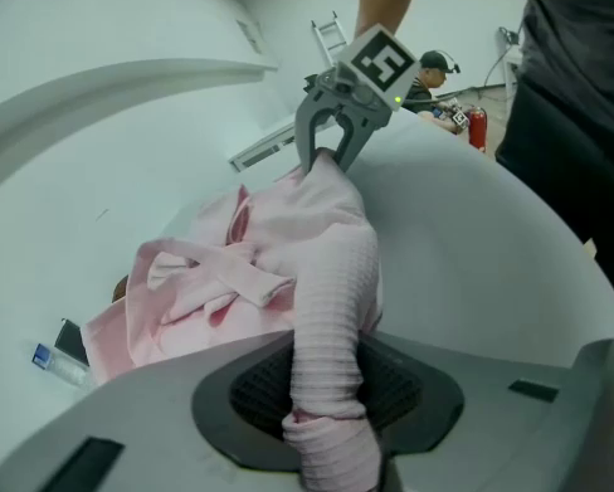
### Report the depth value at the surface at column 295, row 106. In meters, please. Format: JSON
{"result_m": 2.81}

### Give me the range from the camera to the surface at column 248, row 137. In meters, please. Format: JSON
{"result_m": 1.55}

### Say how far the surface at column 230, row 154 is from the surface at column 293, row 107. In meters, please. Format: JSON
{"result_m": 2.30}

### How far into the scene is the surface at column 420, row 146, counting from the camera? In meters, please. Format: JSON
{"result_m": 0.25}

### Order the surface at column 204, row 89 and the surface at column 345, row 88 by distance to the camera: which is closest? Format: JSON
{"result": "surface at column 345, row 88"}

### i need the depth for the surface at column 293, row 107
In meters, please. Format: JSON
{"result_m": 2.82}

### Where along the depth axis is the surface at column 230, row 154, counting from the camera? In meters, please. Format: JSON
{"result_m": 1.29}

